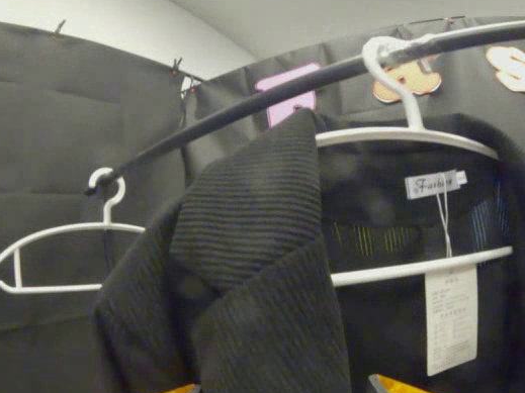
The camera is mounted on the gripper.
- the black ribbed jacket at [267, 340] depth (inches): 4.5
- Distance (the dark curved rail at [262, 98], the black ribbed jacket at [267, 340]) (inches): 9.7
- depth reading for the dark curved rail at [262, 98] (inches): 11.5
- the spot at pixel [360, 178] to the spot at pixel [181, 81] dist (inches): 55.0
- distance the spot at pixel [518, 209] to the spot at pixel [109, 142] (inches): 43.9
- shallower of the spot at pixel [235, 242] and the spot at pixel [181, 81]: spot at pixel [235, 242]
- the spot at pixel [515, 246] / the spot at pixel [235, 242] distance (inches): 7.9
